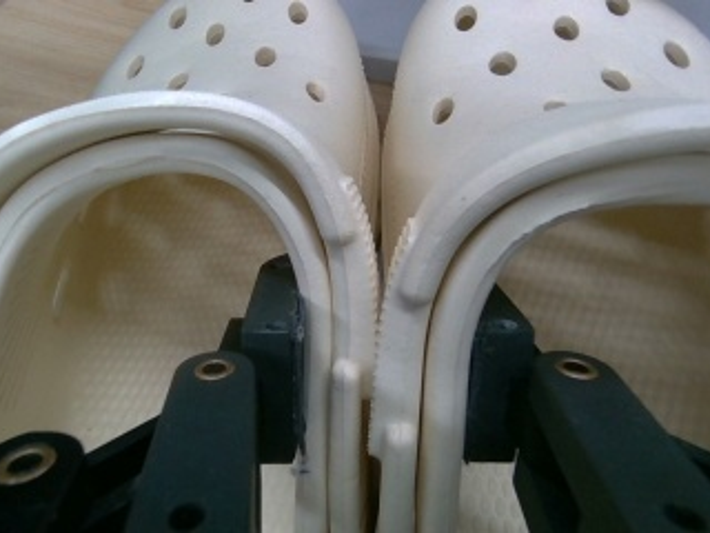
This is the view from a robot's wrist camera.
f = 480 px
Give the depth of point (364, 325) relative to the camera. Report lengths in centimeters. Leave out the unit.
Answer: 8.0
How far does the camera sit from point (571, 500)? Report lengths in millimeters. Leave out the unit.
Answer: 65
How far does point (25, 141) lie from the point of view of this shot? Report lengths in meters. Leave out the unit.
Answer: 0.078
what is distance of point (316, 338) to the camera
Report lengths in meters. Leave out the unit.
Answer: 0.081
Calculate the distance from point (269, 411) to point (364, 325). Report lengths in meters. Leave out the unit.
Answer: 0.021
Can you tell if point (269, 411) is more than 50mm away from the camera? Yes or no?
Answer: yes
